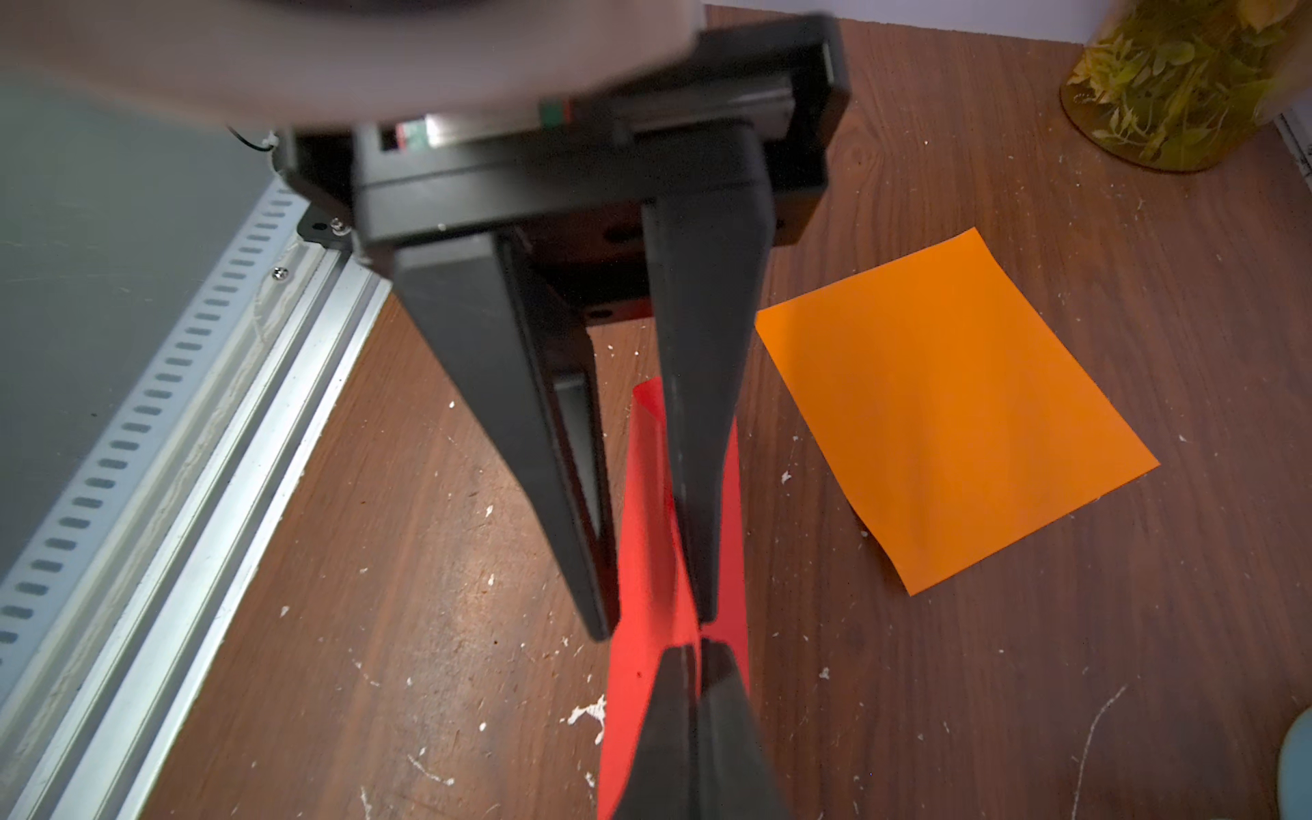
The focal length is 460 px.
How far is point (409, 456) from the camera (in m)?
0.28
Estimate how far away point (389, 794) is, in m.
0.22
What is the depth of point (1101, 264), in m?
0.35
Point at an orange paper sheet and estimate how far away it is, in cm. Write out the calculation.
Pixel: (972, 436)
Edges: (887, 264), (1030, 532)
Size in pixels = sqrt((1030 - 887)^2 + (532 - 264)^2) = 304 px
Actual size: about 19.3 cm
Distance from the camera = focal length * actual size / size in pixels = 460 * 19.3 / 304 = 29.2 cm
